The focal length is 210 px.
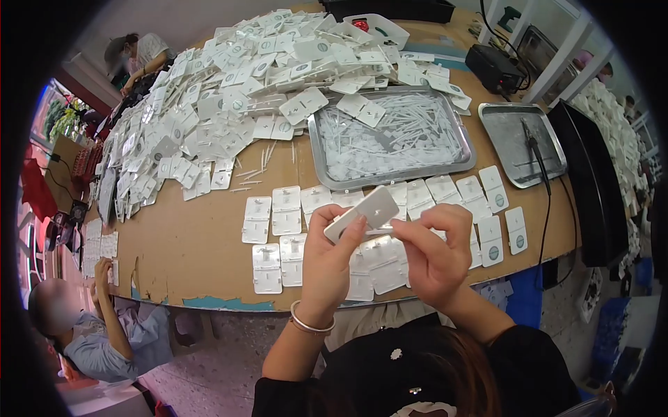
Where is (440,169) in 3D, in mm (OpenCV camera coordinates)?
(174, -108, 342)

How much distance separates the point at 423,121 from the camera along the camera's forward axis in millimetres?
368

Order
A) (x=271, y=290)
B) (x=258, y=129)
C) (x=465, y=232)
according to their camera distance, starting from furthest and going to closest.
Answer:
1. (x=258, y=129)
2. (x=271, y=290)
3. (x=465, y=232)

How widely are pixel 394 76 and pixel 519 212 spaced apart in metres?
0.39

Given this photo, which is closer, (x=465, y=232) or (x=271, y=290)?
(x=465, y=232)

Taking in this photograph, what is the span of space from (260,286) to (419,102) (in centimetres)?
48.0

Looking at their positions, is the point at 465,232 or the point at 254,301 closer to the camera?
the point at 465,232

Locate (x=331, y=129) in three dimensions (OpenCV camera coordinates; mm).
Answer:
(-22, -190, 372)

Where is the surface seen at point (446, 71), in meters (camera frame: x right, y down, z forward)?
(0.268, -0.413, 0.392)

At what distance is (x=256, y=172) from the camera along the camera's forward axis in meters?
0.39

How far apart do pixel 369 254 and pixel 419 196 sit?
0.13 m

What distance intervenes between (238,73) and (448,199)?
54.3 centimetres

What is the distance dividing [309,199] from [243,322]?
1.13 m

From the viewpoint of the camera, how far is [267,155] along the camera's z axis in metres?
0.39

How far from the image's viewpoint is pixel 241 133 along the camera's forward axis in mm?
380

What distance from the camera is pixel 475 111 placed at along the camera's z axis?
0.38 metres

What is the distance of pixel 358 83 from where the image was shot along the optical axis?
344mm

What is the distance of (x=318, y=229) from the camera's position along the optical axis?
24.0 cm

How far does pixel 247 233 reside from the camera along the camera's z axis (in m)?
0.36

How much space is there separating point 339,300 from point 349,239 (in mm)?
71

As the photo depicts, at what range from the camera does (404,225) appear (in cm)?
17.8

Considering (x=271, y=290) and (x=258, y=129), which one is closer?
(x=271, y=290)

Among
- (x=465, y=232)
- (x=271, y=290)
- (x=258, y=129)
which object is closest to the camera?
(x=465, y=232)
